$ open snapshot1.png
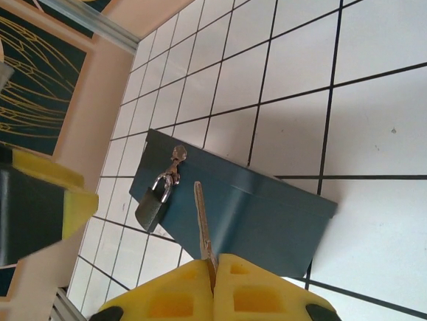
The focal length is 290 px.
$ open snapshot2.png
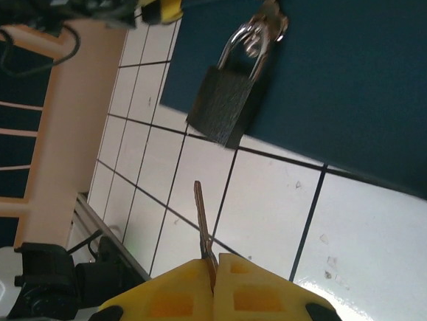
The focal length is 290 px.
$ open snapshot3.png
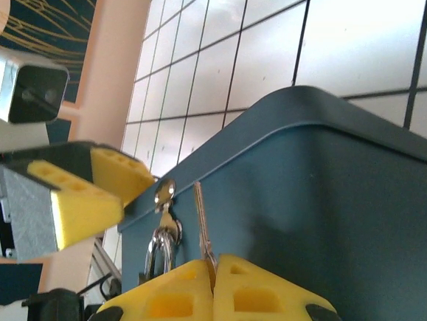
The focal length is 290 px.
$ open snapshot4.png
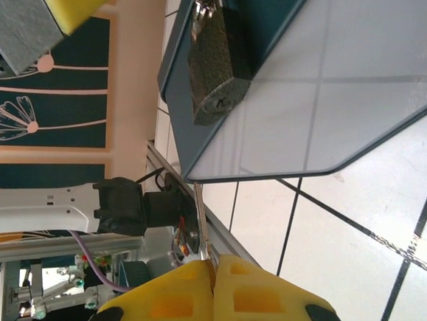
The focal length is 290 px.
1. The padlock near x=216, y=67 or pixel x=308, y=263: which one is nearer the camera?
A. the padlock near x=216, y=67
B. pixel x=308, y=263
A
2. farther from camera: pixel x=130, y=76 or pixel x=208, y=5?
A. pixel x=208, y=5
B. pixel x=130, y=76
B
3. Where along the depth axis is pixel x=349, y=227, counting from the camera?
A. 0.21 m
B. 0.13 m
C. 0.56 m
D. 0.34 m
A
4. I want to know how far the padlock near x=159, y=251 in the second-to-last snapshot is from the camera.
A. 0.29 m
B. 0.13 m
B
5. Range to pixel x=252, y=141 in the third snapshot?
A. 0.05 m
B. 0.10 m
B
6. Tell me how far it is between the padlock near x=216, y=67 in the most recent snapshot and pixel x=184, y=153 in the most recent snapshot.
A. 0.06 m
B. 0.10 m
A
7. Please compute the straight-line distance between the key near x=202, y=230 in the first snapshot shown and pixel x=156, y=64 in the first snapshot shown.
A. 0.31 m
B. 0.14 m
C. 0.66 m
C
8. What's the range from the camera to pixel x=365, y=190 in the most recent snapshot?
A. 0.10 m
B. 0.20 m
B
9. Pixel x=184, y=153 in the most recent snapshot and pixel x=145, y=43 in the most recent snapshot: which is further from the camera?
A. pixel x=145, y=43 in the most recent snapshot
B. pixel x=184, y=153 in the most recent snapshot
A
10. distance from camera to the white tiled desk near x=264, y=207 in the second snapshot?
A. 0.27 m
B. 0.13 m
A
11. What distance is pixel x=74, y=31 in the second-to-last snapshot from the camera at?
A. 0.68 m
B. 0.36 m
A
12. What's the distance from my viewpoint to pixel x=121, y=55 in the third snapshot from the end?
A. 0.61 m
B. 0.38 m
A
